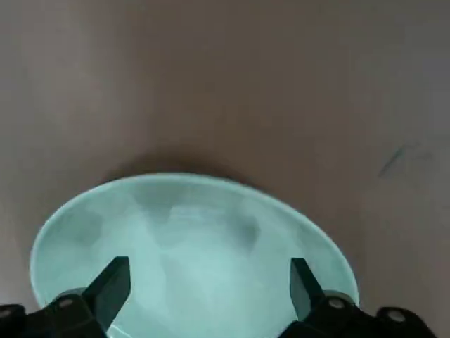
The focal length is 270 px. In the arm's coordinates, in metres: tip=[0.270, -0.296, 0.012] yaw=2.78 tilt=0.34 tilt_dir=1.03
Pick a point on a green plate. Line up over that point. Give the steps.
Green plate: pixel (204, 240)
Going straight down, the gripper lands at: (215, 240)
Offset right in the image ~ -0.006 m
Offset up in the image ~ 0.000 m
Image right, in the arm's axes = (cos(yaw), sin(yaw)) = (cos(2.78), sin(2.78)) = (-0.935, 0.354)
Image up, in the arm's axes = (-sin(yaw), cos(yaw)) = (-0.354, -0.935)
Move = offset right * image right + offset up * image up = -0.006 * (-0.935, 0.354) + 0.000 * (-0.354, -0.935) = (0.006, -0.002) m
New position = tip + move = (0.270, -0.296) + (0.006, -0.002) = (0.276, -0.298) m
Distance to move = sqrt(0.006**2 + (-0.002)**2) = 0.006 m
Lined up before moving (within 0.02 m)? 0.006 < 0.02, so yes
